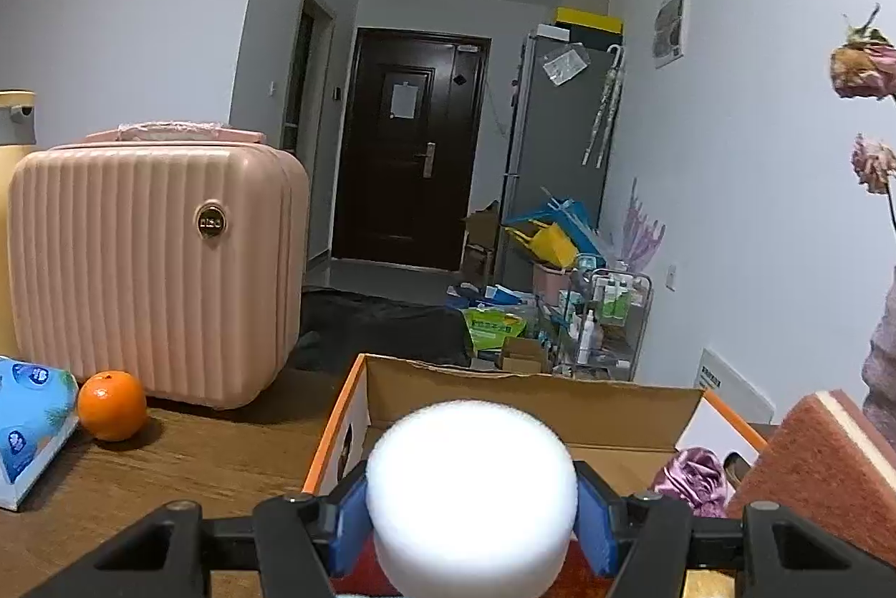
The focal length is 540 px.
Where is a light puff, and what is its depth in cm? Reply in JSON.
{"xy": [469, 493], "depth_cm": 12.0}
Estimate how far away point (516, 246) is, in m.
2.94
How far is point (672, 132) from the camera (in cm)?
193.6
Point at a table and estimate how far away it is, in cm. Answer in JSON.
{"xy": [193, 467], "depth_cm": 37.5}
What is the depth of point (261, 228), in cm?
40.7
